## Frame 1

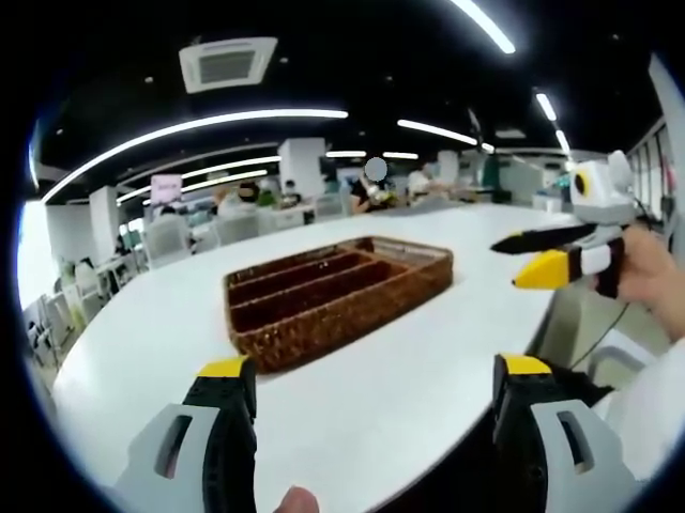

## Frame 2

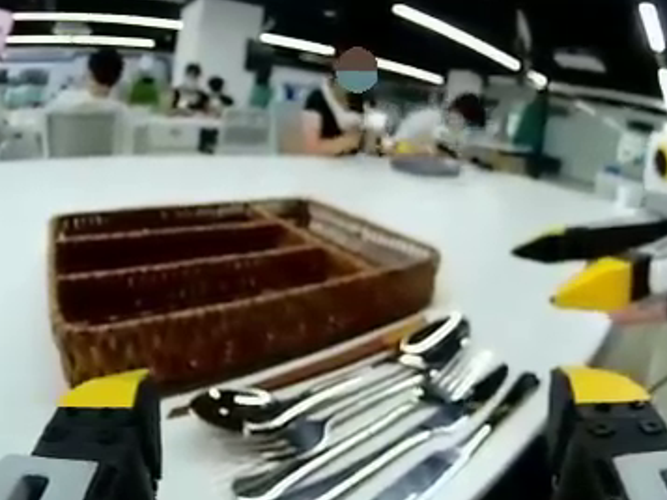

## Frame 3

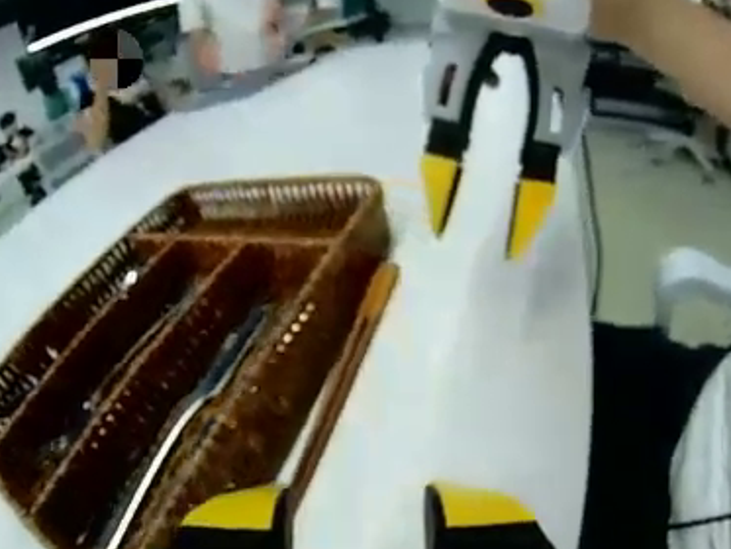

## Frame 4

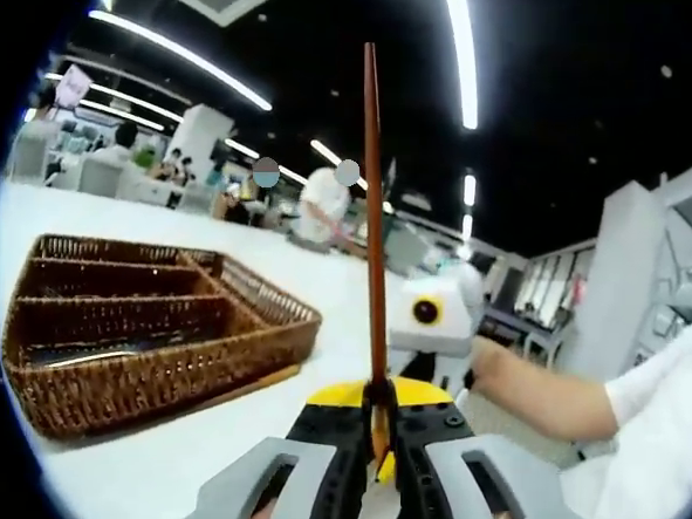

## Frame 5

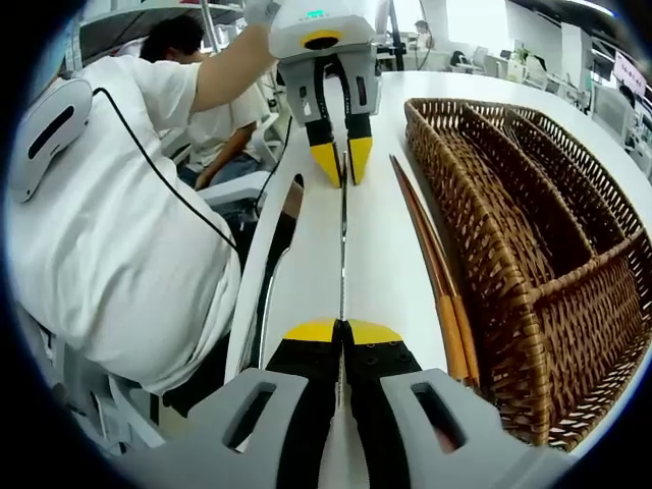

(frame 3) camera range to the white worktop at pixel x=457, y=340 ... 26.0cm
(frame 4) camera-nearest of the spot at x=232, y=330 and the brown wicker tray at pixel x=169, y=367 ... the brown wicker tray at pixel x=169, y=367
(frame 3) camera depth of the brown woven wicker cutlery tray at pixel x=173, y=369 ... 24.3cm
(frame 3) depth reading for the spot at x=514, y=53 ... 20.9cm
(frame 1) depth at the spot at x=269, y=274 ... 41.4cm
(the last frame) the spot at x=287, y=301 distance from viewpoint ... 14.0cm
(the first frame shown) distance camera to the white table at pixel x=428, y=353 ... 21.6cm
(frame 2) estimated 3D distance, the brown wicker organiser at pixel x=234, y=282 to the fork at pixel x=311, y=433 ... 16.6cm
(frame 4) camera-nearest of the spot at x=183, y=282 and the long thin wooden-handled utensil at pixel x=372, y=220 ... the long thin wooden-handled utensil at pixel x=372, y=220
